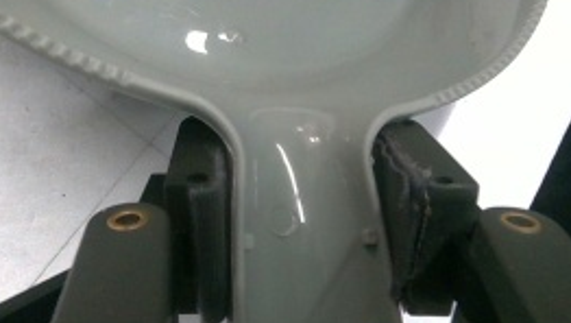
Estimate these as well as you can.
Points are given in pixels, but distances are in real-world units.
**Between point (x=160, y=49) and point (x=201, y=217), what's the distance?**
2.1 in

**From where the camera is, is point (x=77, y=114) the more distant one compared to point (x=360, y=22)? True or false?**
False

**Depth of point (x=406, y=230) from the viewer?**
3.3 in

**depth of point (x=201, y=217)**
3.0 in

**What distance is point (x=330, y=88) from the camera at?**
4.7 in

